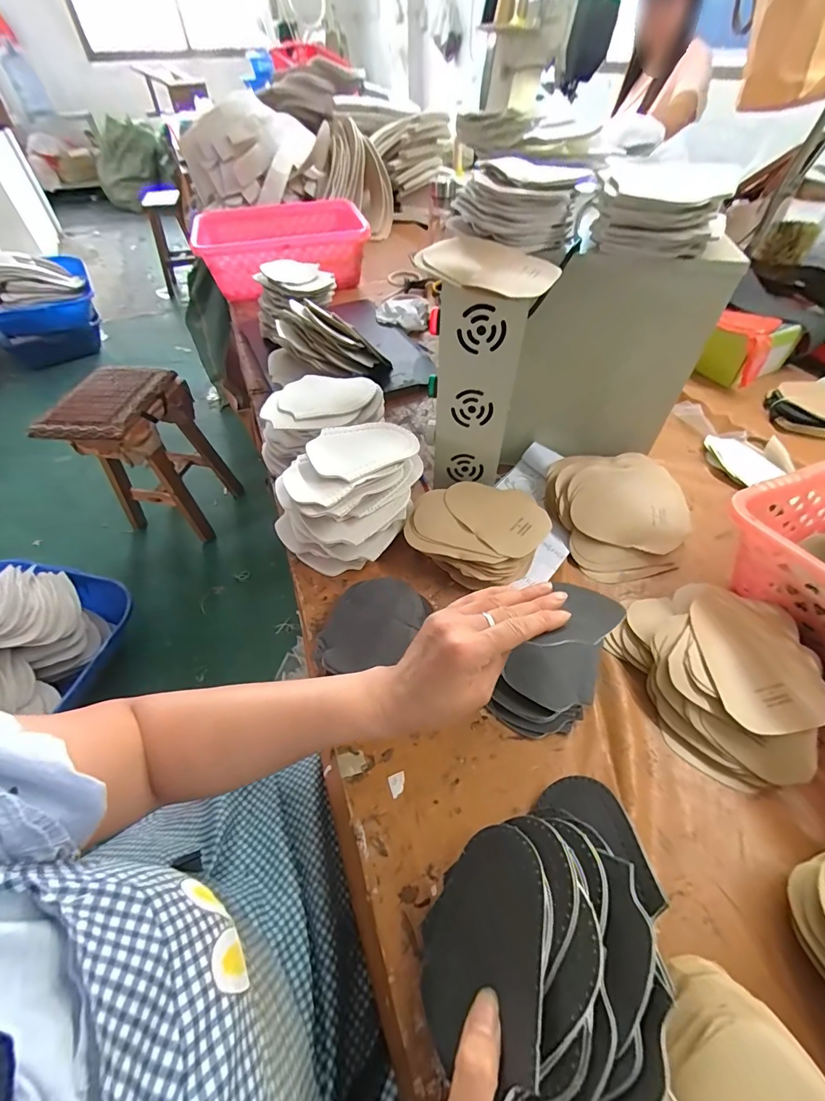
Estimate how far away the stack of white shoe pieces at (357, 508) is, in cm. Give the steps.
Edge pixels: (341, 427), (341, 574)
Real span ≈ 18.7 cm
Span in the image = 574 − 427 = 147 px
Focal length ≈ 420 px
Distance = focal length × real span ÷ span in the image = 420 × 18.7 ÷ 147 = 53.4 cm
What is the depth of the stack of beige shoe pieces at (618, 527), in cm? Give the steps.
Edge pixels: (548, 512), (690, 512)
Real span ≈ 18.1 cm
Span in the image = 690 − 548 = 142 px
Distance = focal length × real span ÷ span in the image = 420 × 18.1 ÷ 142 = 53.5 cm
